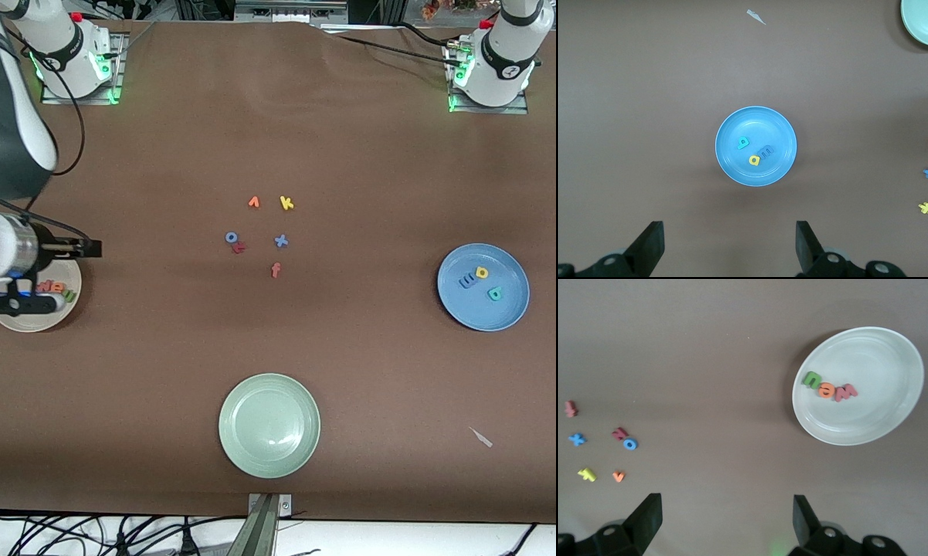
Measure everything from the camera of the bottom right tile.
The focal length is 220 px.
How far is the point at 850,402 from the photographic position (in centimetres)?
38.3

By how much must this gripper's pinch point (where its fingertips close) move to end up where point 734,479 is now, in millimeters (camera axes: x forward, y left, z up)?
(318, 12, -71)

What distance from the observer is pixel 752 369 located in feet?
1.223

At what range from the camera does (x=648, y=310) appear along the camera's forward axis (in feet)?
1.125

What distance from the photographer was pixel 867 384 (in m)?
0.368

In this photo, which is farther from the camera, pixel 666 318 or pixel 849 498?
pixel 849 498

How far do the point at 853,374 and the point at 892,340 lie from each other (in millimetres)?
68

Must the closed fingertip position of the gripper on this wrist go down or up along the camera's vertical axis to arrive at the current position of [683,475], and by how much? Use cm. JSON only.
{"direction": "down", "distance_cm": 6.7}

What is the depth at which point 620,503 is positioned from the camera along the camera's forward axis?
1.774 ft

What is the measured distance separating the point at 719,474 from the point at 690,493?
0.092 meters

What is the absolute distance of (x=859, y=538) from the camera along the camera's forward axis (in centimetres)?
53.7

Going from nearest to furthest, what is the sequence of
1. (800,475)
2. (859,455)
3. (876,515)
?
1. (859,455)
2. (800,475)
3. (876,515)

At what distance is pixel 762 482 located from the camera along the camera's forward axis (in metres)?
0.481

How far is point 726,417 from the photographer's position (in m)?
0.417

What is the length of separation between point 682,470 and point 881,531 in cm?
48.1

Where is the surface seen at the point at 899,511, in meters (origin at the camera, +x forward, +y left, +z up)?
(0.490, -0.343, -0.206)

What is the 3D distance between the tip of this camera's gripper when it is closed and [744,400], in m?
0.253

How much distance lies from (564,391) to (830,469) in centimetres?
53.8

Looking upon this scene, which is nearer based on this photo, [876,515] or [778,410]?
[778,410]

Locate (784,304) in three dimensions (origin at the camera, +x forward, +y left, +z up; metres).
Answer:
(0.327, -0.059, 0.168)

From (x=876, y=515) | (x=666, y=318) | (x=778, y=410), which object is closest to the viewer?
(x=666, y=318)

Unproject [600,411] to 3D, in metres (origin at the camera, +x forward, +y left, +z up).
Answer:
(0.430, 0.279, 0.012)

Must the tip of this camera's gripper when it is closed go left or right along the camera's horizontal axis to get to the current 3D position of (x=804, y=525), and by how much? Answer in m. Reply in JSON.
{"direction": "right", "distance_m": 0.043}

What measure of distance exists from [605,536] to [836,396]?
359 mm

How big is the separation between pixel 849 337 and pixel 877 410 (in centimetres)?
14.2

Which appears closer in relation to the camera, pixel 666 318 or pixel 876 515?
pixel 666 318

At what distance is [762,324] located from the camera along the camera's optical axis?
0.341 m
